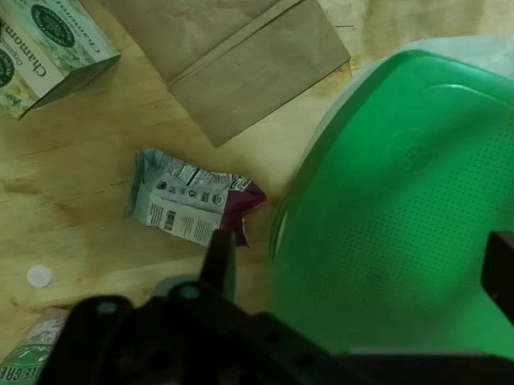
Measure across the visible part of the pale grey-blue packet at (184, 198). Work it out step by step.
Real span ~ 12.2 cm
Edge pixels: (133, 183), (244, 217)
Span in pixels = sqrt((244 - 133)**2 + (217 - 183)**2) = 116 px
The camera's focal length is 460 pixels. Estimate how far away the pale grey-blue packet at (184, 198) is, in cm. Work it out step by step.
Distance = focal length * real span / span in pixels = 460 * 12.2 / 116 = 48.4 cm
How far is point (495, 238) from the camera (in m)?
0.154
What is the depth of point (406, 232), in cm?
27.4
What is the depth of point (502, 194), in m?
0.262
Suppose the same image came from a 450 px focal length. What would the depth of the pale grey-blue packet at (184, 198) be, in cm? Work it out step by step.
Distance = focal length * real span / span in pixels = 450 * 12.2 / 116 = 47.3 cm
